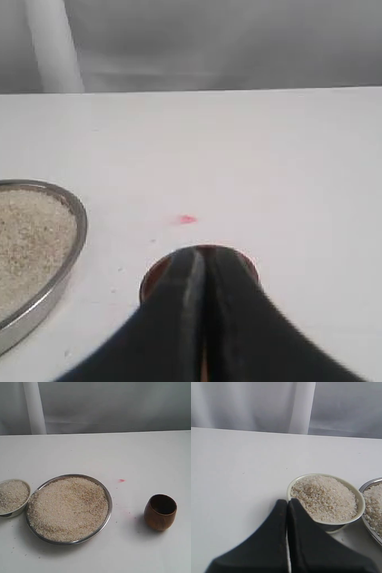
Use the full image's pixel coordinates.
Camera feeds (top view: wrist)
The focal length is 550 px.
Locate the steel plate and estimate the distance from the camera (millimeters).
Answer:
(54, 292), 399 millimeters

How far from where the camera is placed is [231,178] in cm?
54.2

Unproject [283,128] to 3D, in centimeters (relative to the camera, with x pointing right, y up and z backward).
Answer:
(10.5, 7.1, -61.6)

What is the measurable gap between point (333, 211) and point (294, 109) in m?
0.213

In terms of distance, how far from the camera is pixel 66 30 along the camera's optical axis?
2.782 feet

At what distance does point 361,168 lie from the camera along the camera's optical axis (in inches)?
20.55

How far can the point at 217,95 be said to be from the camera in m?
0.727

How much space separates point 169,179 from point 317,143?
162 mm

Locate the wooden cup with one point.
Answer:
(155, 276)

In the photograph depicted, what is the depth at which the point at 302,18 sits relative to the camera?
2.522 ft

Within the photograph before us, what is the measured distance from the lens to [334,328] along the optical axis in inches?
14.40

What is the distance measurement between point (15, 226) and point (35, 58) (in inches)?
19.25

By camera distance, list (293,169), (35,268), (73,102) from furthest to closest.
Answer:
(73,102) → (293,169) → (35,268)

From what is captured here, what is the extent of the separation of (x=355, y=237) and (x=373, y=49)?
0.405 metres

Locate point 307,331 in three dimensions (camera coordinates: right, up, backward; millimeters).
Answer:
(77, -92, -368)

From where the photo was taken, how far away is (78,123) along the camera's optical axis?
2.340 ft

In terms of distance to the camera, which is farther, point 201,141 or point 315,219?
point 201,141

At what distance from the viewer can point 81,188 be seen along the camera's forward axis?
22.40 inches

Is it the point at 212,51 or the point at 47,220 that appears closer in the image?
the point at 47,220
